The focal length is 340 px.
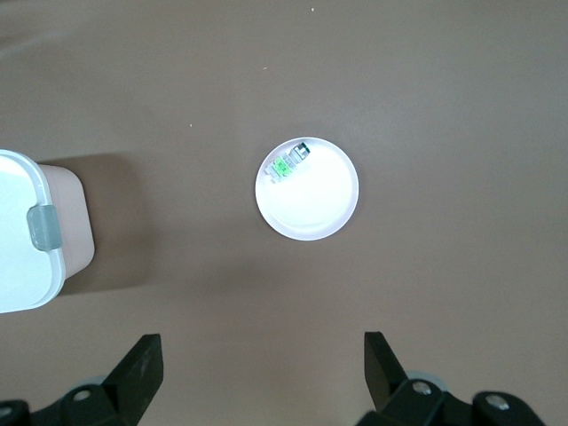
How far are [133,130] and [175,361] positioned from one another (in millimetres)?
452

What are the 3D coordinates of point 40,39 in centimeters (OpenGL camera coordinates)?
(-44.0, 31.3, -61.0)

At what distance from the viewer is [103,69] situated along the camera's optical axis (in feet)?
2.01

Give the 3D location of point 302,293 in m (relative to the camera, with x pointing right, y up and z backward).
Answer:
(0.030, -0.150, -0.654)

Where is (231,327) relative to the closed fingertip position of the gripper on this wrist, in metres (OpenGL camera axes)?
(-0.096, -0.161, -0.502)

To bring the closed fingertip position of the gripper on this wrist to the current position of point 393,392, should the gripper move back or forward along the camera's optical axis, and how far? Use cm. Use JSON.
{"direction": "back", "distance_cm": 5.2}

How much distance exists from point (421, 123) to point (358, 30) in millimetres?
196

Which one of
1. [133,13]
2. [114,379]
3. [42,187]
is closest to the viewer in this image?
[114,379]

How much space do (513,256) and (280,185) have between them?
0.45 metres

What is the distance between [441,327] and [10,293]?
2.392 feet

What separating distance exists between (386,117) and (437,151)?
0.365ft

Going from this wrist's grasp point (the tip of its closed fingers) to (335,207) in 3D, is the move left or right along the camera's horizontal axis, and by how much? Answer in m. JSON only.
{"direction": "right", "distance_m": 0.100}

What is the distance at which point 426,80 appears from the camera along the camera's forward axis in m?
0.60

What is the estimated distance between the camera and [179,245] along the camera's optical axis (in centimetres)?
64.9

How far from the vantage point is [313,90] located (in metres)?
0.61

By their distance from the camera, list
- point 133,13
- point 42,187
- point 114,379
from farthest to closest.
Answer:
point 133,13 > point 42,187 > point 114,379

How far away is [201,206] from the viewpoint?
2.096 feet

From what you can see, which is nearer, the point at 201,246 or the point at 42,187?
the point at 42,187

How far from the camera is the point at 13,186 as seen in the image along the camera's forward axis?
0.48m

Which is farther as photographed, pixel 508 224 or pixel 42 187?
pixel 508 224

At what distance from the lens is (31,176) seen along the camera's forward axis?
48.4 centimetres

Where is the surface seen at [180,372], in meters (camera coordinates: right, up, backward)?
(-0.210, -0.315, -0.680)

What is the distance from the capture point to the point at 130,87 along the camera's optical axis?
0.62m

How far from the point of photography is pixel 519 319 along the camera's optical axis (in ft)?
2.12

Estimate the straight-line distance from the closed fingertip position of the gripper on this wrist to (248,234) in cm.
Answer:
48.3

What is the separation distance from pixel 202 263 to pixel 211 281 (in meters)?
0.04
